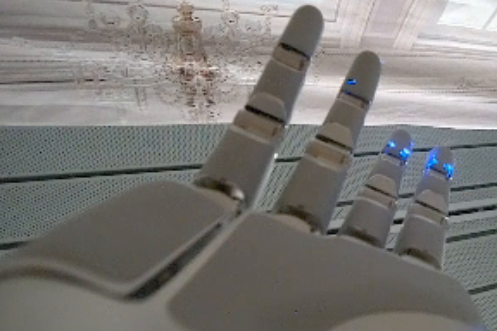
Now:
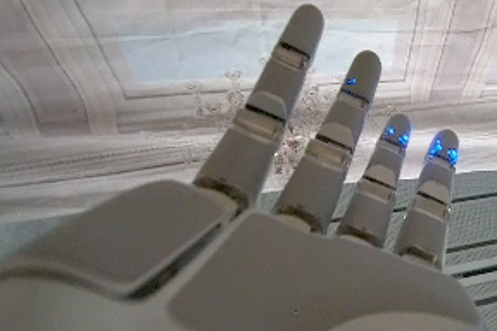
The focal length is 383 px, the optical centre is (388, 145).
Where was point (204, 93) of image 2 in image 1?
[98, 3]
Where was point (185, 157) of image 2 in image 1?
[75, 75]
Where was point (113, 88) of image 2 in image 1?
out of view
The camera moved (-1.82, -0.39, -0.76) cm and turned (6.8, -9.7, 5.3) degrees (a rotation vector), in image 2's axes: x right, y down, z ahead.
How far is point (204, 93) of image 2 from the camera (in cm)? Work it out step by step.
In image 1: (98, 3)
Lens distortion: small, but non-square pixels can throw off triangulation
Depth ≈ 54.0 cm
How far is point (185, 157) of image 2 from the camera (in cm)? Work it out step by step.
In image 1: (75, 75)
Lens distortion: small, but non-square pixels can throw off triangulation
Depth ≈ 60.9 cm
